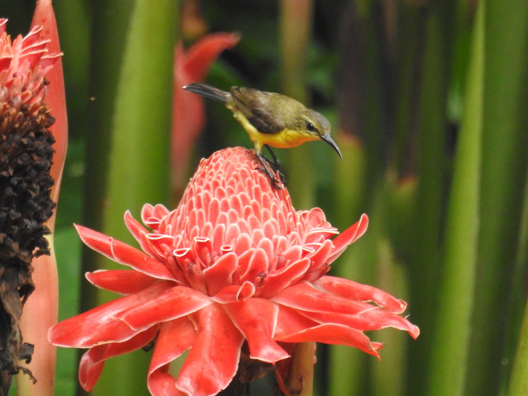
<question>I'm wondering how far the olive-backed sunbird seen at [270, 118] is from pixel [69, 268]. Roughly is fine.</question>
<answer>347mm</answer>
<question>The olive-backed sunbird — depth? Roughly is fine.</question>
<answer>637mm</answer>
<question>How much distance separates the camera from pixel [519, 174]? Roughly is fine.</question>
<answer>627mm</answer>
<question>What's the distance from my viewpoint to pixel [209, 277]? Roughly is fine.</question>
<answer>490mm</answer>
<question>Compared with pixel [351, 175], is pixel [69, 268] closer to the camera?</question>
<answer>No</answer>
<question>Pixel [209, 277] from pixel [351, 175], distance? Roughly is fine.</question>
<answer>312mm</answer>
